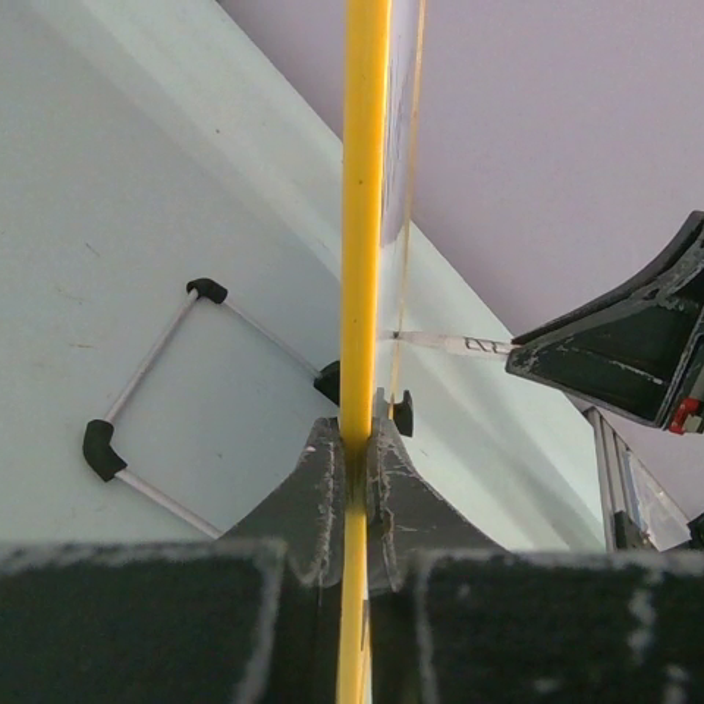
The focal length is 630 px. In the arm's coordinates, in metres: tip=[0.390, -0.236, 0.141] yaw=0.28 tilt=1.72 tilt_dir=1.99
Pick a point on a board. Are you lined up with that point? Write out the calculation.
Board: pixel (365, 255)
Going straight down, the gripper lands at: (86, 646)
Offset right in the picture ≈ -0.038 m (measured parallel to the ground, though from here the point appears right of the landing spot)
Offset up in the picture ≈ -0.018 m (measured parallel to the ground, though from here the point appears above the landing spot)
Picture right, in the arm's axes = (cos(yaw), sin(yaw)) = (cos(0.28), sin(0.28)) = (0.961, 0.276)
Picture up, in the arm's axes = (-sin(yaw), cos(yaw)) = (-0.276, 0.961)
Move = offset right × picture right + offset up × picture up = -0.038 × (0.961, 0.276) + (-0.018) × (-0.276, 0.961) = (-0.032, -0.028) m
New position = tip + move = (0.390, -0.236) + (-0.032, -0.028) = (0.358, -0.264) m
Distance to move = √((-0.032)² + (-0.028)²) = 0.043 m
Lined up (within 0.02 m)? 0.043 ≥ 0.02, so no
